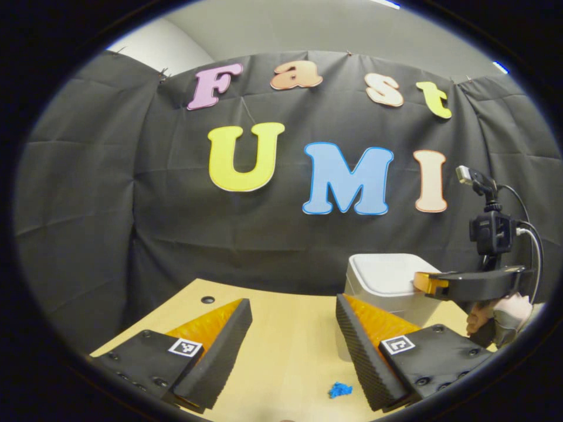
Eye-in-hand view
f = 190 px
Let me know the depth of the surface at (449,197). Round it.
85 centimetres.
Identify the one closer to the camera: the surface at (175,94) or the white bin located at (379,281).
The white bin located at (379,281).
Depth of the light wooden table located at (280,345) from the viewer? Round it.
58 centimetres.
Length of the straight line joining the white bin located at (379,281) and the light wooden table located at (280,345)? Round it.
52 centimetres.
